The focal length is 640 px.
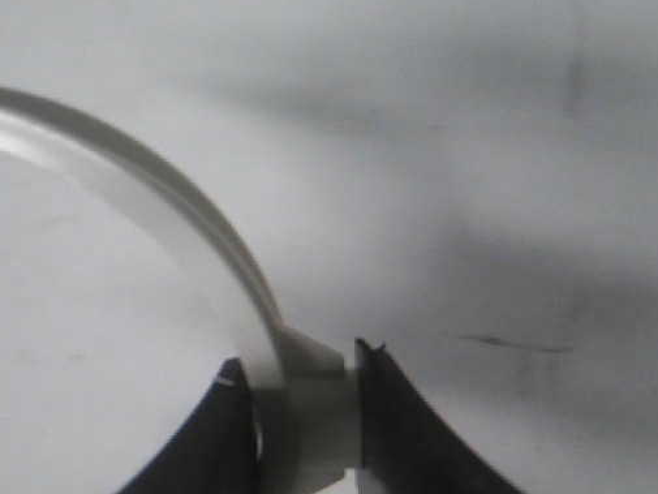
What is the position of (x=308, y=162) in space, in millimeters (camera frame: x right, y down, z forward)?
(-7, -28, 213)

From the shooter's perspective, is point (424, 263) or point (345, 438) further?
point (424, 263)

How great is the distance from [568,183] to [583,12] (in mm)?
52

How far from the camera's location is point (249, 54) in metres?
0.21

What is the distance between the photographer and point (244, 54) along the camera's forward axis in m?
0.21

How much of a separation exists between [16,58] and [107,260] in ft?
0.24

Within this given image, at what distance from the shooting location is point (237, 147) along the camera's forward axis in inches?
8.41

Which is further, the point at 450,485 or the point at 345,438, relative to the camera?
the point at 345,438

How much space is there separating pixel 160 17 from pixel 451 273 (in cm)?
12.8

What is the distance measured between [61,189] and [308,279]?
3.59 inches

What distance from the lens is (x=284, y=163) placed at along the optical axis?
0.702 feet

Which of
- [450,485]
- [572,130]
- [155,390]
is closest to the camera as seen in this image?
[450,485]

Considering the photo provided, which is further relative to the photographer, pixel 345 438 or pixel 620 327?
pixel 620 327

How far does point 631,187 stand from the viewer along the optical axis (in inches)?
8.25

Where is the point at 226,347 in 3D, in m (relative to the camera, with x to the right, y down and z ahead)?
(-0.037, 0.036, 0.230)

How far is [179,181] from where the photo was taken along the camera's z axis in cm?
10.3

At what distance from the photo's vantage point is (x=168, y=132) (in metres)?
0.21

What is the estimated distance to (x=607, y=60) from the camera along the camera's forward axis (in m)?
0.20

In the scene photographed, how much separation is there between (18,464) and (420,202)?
181 mm

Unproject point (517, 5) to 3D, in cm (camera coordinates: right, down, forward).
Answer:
(5.8, -7.4, 19.9)

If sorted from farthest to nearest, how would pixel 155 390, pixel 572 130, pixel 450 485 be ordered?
pixel 155 390 > pixel 572 130 > pixel 450 485

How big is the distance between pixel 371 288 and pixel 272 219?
0.136 feet

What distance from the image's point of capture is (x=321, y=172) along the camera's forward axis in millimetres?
214
